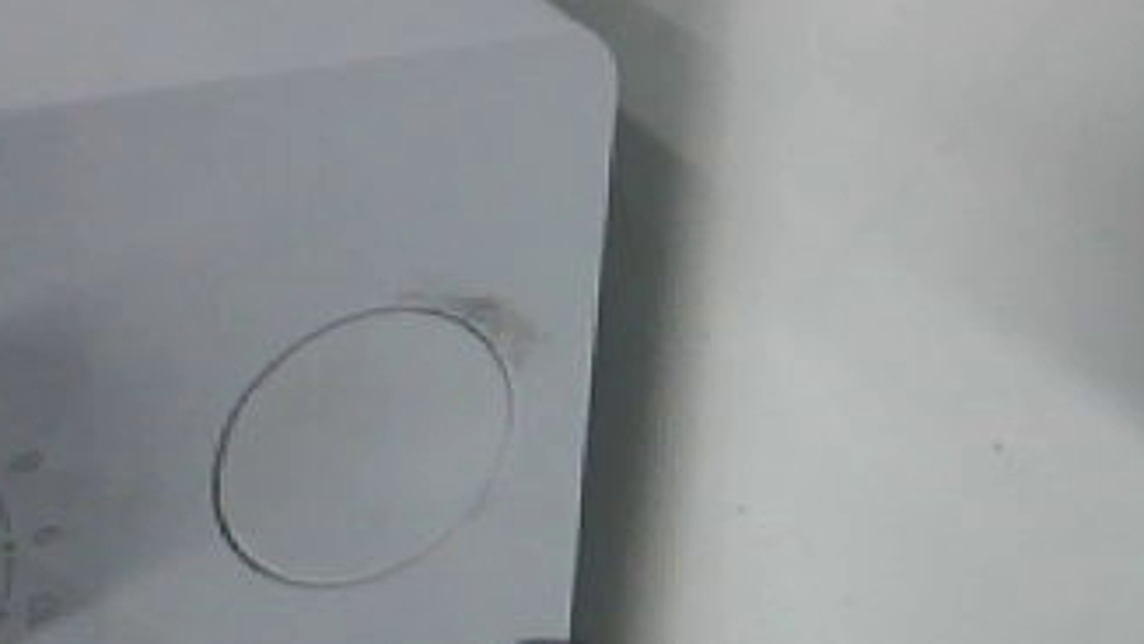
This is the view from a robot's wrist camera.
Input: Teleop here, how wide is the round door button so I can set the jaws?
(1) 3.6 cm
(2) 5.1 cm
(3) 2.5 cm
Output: 1
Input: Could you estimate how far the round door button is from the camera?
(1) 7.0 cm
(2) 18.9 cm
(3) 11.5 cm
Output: 2
